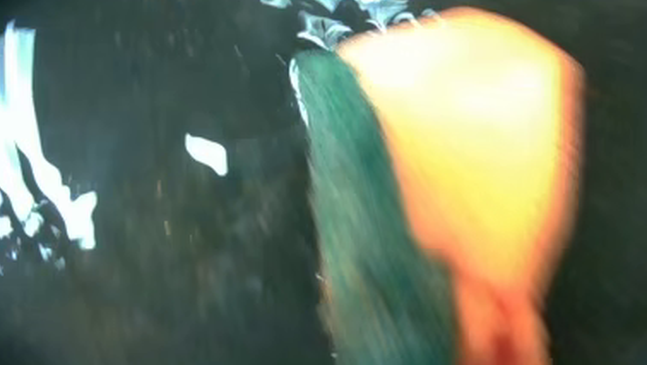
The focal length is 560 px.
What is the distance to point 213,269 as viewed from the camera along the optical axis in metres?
0.139

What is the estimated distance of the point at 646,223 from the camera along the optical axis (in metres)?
0.127

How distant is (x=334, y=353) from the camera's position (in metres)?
0.141

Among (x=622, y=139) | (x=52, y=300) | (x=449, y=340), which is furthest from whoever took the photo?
(x=52, y=300)

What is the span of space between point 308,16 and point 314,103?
0.022 m

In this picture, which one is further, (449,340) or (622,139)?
(622,139)

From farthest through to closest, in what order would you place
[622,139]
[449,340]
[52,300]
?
[52,300] → [622,139] → [449,340]

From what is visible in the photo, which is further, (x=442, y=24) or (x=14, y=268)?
(x=14, y=268)

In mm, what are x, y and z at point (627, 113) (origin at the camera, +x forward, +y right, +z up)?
(122, 69, 15)

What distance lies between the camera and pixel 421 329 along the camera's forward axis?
0.340 ft

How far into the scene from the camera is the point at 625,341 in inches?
5.28

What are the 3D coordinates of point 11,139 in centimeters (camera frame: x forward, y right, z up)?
(13.5, -7.3, 1.0)

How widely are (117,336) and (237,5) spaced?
0.088 m

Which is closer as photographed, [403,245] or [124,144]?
[403,245]

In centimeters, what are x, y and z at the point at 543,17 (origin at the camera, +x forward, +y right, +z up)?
(12.0, 4.7, 3.5)

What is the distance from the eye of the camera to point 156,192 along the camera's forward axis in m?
0.135

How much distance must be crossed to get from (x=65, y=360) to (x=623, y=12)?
160 mm

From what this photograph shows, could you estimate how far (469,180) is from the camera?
0.103m

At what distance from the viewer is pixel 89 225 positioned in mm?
139

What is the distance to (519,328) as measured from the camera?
4.07 inches

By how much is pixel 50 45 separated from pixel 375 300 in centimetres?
9.1

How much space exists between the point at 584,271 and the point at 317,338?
69 mm

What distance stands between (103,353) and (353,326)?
75mm
